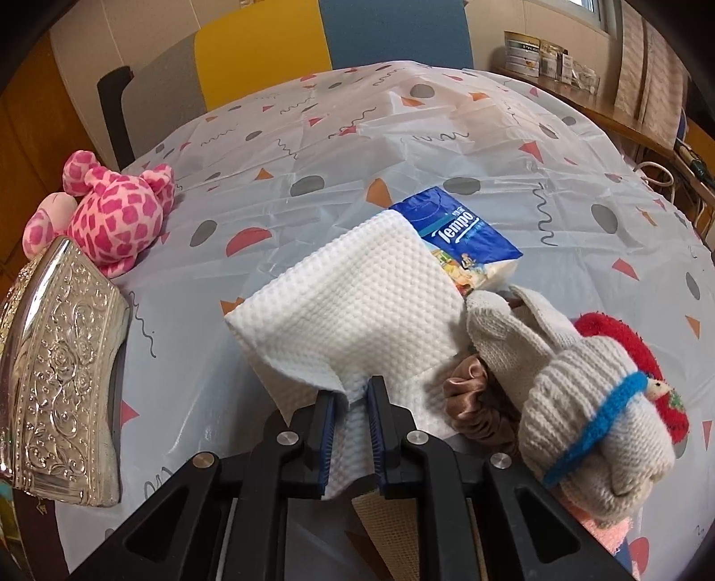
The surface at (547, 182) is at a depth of 7 inches.
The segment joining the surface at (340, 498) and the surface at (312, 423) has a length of 2 inches.
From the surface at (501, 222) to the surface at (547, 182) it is 3 inches.
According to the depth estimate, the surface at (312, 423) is 3 inches from the camera.
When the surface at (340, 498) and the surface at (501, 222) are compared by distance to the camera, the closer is the surface at (340, 498).
